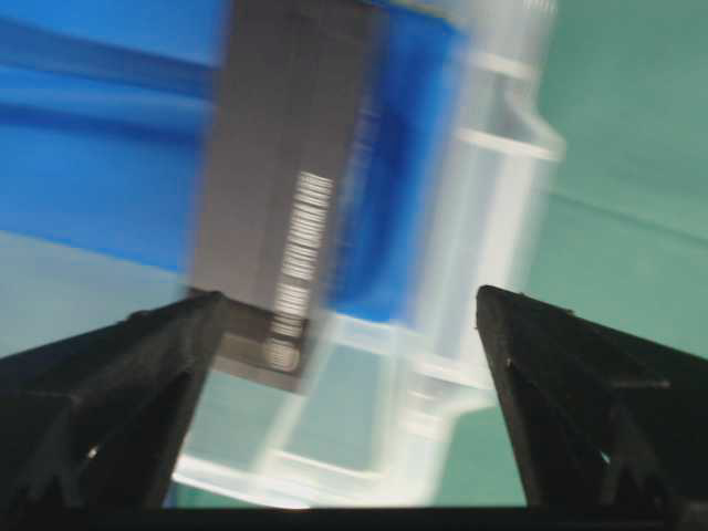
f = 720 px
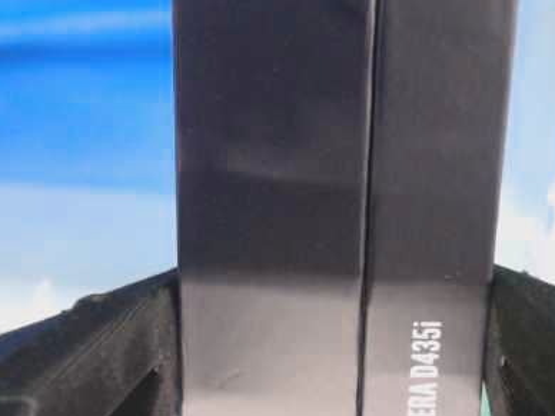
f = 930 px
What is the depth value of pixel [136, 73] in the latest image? 0.412 meters
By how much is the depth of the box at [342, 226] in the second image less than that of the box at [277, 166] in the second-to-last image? 0.113 meters
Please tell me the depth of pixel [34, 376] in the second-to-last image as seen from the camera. 0.097 meters
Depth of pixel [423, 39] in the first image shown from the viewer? 0.304 meters
